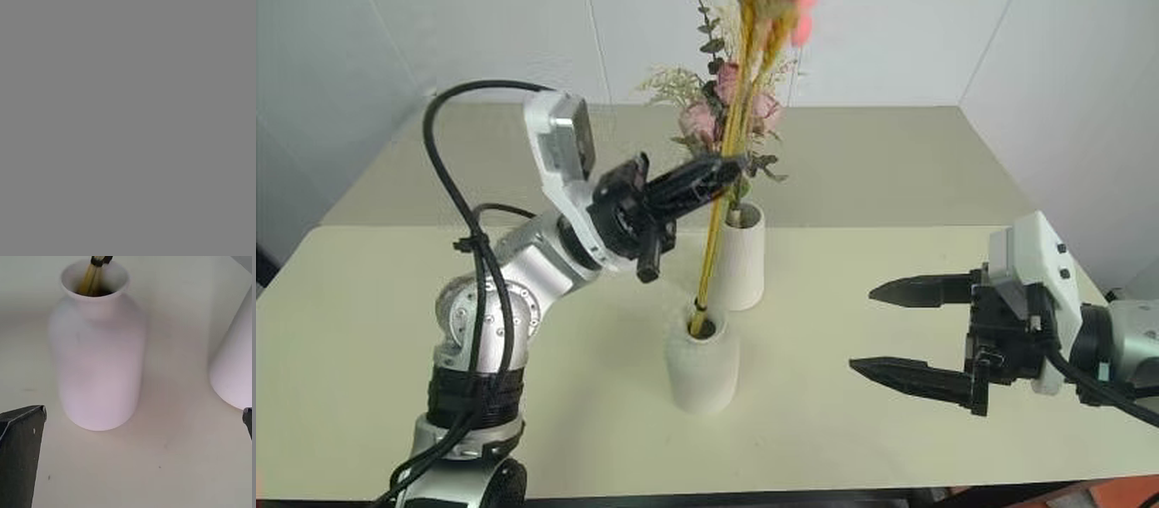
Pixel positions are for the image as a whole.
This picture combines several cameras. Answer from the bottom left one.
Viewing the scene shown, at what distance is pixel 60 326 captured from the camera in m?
0.229

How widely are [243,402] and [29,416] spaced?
10.14 inches

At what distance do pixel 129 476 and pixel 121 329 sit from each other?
0.415ft

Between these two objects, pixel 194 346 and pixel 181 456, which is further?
pixel 194 346

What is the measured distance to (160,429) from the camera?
1.007 ft

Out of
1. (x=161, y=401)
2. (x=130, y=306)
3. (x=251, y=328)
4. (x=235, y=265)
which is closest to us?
(x=130, y=306)

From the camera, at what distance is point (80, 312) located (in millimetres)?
216

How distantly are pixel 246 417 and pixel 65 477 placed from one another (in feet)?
0.652

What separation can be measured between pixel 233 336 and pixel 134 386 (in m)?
0.099

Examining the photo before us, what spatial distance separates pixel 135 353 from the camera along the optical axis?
24.4 centimetres

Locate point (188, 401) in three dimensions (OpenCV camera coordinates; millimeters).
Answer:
(62, 19, 330)

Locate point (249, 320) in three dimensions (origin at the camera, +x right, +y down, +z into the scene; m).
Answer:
(0.100, -0.050, 0.271)

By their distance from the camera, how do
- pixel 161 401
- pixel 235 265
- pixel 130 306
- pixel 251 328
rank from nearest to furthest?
1. pixel 130 306
2. pixel 251 328
3. pixel 161 401
4. pixel 235 265

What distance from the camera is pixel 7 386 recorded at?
0.324 m

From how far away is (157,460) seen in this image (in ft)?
0.941

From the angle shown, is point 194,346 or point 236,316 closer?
point 236,316

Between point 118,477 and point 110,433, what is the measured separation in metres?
0.042

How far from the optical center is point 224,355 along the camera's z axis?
306 mm

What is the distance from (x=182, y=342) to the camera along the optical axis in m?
0.380

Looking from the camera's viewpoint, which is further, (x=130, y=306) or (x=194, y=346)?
(x=194, y=346)

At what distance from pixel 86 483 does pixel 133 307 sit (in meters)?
0.145

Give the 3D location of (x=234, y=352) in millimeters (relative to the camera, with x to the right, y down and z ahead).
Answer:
(95, -26, 291)

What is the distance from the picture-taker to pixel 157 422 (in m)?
0.312
